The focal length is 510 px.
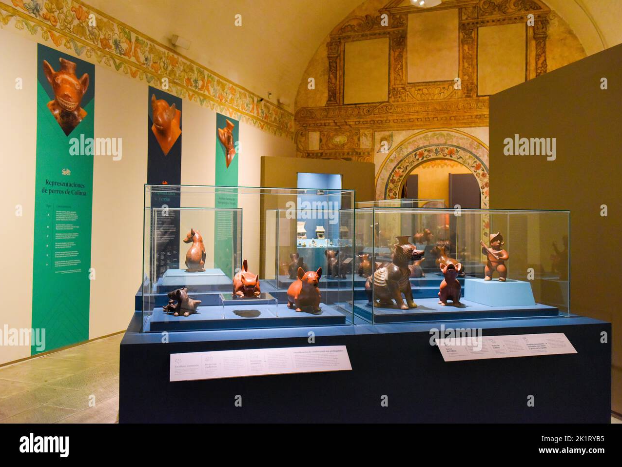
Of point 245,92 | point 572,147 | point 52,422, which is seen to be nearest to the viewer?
point 52,422

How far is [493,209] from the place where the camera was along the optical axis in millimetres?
3788

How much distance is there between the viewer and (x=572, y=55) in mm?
10935

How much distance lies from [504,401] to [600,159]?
7.69 ft

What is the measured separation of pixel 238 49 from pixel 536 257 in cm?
734

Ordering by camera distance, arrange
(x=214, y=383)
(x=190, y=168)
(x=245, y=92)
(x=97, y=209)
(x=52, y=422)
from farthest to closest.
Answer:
(x=245, y=92) > (x=190, y=168) > (x=97, y=209) > (x=52, y=422) > (x=214, y=383)

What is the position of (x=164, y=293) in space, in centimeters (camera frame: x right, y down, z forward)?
(-94, 38, 324)

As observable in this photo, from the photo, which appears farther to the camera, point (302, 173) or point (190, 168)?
point (302, 173)

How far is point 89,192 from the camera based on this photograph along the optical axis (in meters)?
6.20

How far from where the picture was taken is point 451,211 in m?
3.95

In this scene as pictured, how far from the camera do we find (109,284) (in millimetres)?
6571

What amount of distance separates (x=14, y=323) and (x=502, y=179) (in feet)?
17.6

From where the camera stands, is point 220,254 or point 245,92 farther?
point 245,92

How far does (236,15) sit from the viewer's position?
349 inches

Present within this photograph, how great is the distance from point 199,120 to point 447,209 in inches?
226

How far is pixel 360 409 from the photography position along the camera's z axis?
304cm

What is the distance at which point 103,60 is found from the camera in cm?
640

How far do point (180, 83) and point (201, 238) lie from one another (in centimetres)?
504

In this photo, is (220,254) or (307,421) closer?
(307,421)

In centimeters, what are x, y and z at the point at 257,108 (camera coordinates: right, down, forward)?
(-113, -265, 1074)

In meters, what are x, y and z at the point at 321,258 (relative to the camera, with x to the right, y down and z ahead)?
(0.08, 0.17, 3.54)

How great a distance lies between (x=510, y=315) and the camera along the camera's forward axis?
3611 millimetres

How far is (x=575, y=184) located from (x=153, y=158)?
5501 mm
